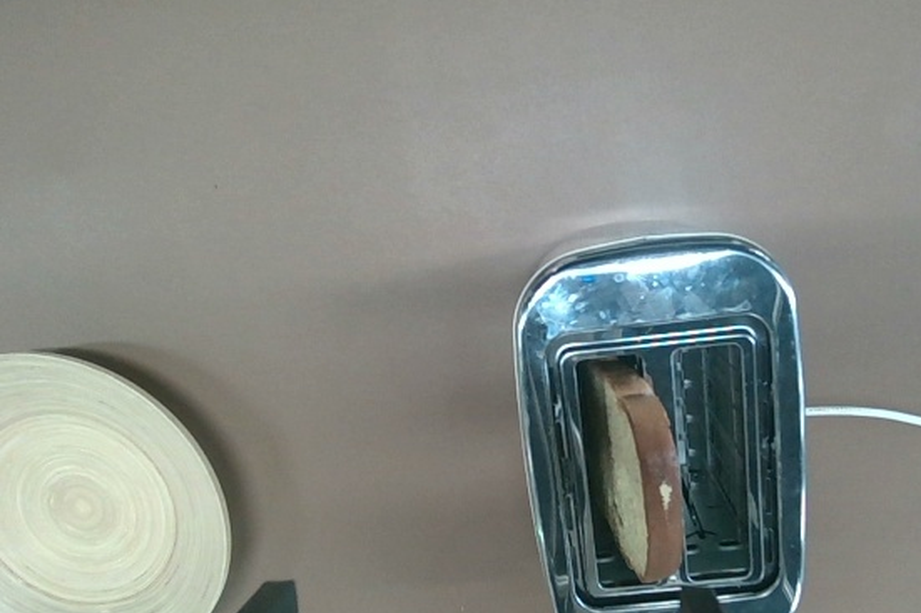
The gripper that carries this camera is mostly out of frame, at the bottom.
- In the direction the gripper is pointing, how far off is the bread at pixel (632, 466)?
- Looks like 0.15 m.
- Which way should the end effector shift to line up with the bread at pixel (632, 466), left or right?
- My answer: right.
